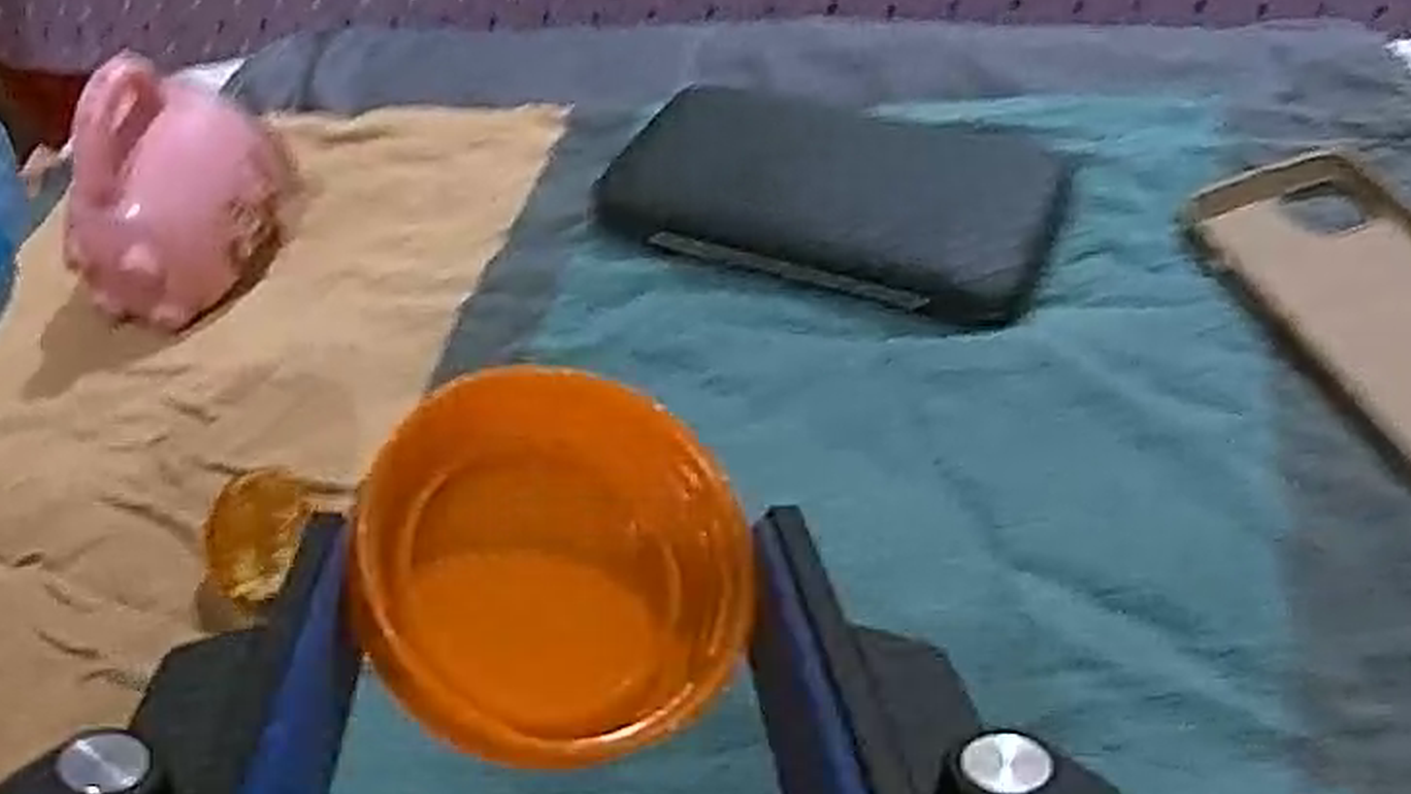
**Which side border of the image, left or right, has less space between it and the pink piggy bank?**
left

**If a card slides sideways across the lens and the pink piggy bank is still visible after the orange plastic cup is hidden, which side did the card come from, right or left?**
right

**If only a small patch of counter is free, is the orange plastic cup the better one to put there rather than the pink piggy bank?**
yes

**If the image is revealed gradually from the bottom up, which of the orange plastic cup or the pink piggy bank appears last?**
the pink piggy bank

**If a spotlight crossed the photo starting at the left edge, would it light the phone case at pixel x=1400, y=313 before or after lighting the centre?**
after

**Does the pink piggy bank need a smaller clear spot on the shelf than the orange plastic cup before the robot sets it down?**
no

